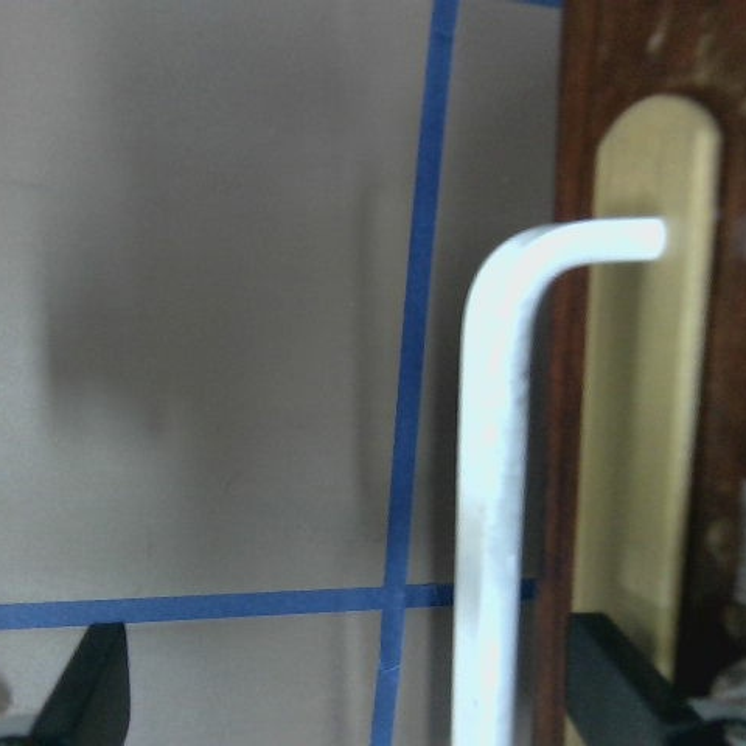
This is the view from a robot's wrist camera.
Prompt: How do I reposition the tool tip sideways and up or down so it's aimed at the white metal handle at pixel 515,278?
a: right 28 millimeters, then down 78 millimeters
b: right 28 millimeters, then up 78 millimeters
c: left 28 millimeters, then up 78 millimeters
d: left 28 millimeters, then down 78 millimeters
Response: b: right 28 millimeters, then up 78 millimeters

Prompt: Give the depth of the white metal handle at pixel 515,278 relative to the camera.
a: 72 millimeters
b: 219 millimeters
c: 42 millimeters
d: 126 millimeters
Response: d: 126 millimeters

